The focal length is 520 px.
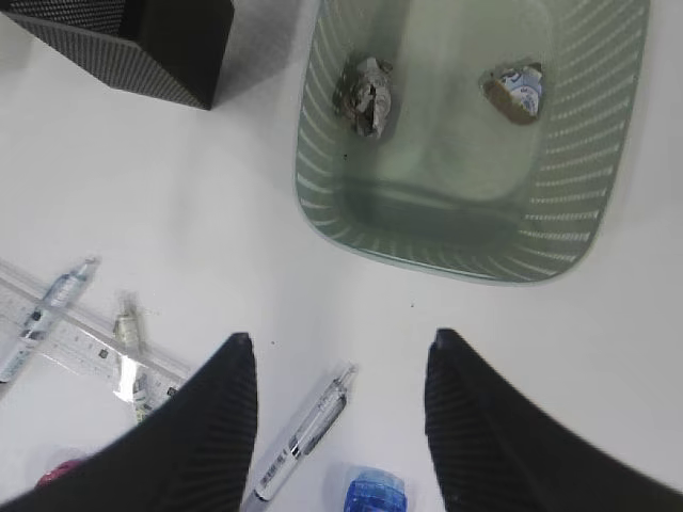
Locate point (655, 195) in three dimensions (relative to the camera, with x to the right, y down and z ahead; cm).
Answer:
(19.7, -2.5, 33.3)

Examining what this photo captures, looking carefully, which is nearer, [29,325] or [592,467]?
[592,467]

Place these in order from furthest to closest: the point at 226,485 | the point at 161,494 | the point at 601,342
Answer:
1. the point at 601,342
2. the point at 226,485
3. the point at 161,494

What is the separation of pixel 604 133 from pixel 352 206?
0.15 meters

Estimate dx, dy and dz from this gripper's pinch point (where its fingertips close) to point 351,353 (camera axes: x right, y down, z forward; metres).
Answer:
(0.007, 0.051, 0.218)

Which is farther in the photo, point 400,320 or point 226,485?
point 400,320

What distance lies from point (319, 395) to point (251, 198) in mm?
135

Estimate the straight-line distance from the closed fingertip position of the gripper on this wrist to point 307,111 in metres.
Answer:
0.17

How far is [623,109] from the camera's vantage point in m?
0.25

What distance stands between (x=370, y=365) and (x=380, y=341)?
1.6 centimetres

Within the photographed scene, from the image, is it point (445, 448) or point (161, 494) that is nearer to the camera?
point (161, 494)

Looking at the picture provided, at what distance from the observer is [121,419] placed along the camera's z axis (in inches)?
13.54

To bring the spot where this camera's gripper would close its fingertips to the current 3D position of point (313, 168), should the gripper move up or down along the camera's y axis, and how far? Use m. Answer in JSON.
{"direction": "up", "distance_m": 0.063}

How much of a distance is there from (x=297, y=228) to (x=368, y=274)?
5.6 cm

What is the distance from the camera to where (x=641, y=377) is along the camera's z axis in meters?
0.33

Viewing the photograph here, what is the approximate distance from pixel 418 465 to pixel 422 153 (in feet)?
0.65

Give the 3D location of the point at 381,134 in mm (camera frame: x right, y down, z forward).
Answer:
(25, -65, 338)

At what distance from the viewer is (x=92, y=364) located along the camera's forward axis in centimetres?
34.4

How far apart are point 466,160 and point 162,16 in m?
0.19

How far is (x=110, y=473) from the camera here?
0.07 m

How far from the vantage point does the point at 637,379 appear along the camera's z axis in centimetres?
32.9

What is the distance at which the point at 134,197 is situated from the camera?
0.35 m

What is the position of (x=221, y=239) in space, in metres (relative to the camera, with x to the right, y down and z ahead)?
(-0.080, 0.003, 0.346)

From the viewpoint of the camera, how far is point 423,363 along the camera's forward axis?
337 millimetres

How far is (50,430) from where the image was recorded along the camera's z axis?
346 millimetres

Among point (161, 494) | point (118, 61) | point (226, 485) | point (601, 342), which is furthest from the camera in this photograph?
point (601, 342)

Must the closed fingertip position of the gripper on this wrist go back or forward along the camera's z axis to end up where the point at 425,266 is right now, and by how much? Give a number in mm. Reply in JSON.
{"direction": "forward", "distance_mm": 119}
